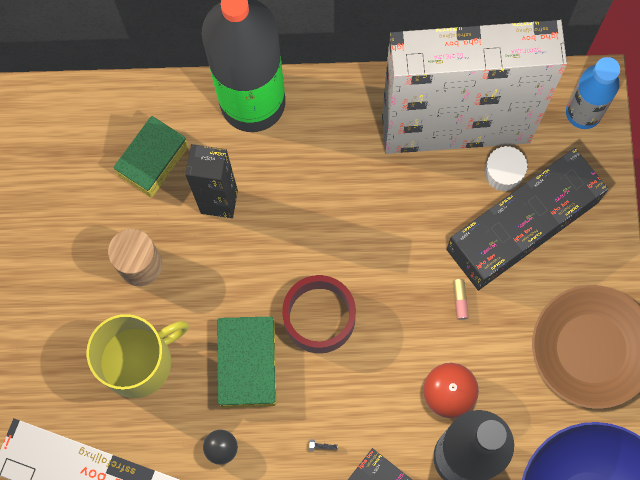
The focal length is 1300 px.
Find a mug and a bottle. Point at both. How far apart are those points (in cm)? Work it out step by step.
Mug: at (132, 354), depth ≈ 164.1 cm
Bottle: at (594, 94), depth ≈ 159.7 cm
Difference in the image plane ≈ 66.0 cm
Depth difference = 164.1 - 159.7 = 4.4 cm
Distance = √(difference in the image plane² + depth difference²) = √(66.0² + 4.4²) = 66.1 cm
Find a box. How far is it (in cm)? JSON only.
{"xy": [470, 85], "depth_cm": 147.5}
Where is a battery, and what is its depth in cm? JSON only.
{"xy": [460, 299], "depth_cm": 164.2}
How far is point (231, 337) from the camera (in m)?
1.62
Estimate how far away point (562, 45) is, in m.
1.43
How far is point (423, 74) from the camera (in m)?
1.43
